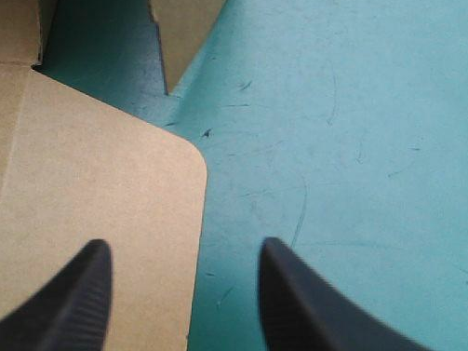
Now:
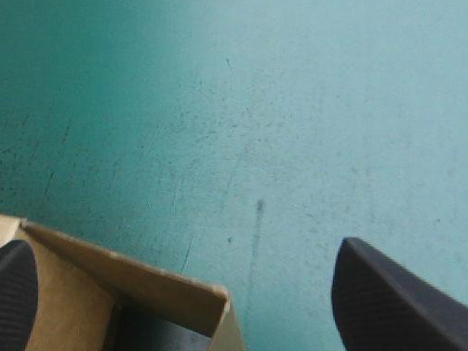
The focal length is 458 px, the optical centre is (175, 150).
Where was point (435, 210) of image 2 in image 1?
out of view
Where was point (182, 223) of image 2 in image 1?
out of view
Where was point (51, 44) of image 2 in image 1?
out of view
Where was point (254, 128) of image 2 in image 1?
out of view
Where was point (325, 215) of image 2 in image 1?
out of view
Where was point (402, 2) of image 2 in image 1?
out of view
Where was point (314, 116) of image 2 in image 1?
out of view
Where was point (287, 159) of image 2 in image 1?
out of view
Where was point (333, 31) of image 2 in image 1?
out of view
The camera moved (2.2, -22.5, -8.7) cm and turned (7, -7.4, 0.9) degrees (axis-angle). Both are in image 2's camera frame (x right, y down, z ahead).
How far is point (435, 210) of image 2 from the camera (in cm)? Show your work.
Same point in image 1: out of view, so can't triangulate
Estimated depth ≈ 35.9 cm
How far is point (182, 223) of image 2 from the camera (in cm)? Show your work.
Same point in image 1: out of view, so can't triangulate
Estimated depth ≈ 39.1 cm
